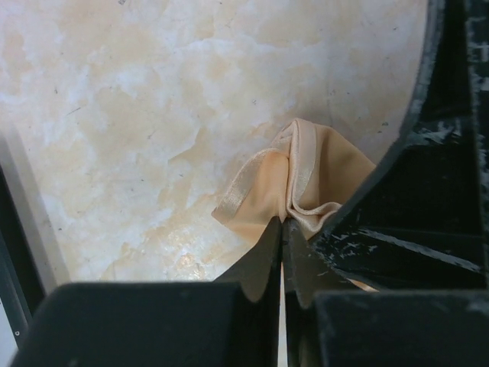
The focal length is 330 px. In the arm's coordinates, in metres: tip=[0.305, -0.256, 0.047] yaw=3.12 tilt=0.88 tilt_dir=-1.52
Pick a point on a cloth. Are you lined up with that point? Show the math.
Cloth: at (301, 176)
Where the gripper would land if it went straight down: (288, 219)
Error right in the image ≈ 0.009 m
Error up in the image ≈ 0.022 m
Image right, in the arm's axes = (cos(yaw), sin(yaw)) = (cos(3.12), sin(3.12)) = (-1.000, 0.022)
Image up, in the arm's axes = (-sin(yaw), cos(yaw)) = (-0.022, -1.000)
Move = error right × image right + error up × image up = 0.009 × (-1.000, 0.022) + 0.022 × (-0.022, -1.000) = (-0.009, -0.022) m
Goal = tip + move = (0.305, -0.256) + (-0.009, -0.022) = (0.296, -0.278) m
Length of the move = √((-0.009)² + (-0.022)²) = 0.024 m
Lined up (within 0.02 m)? 0.024 ≥ 0.02, so no
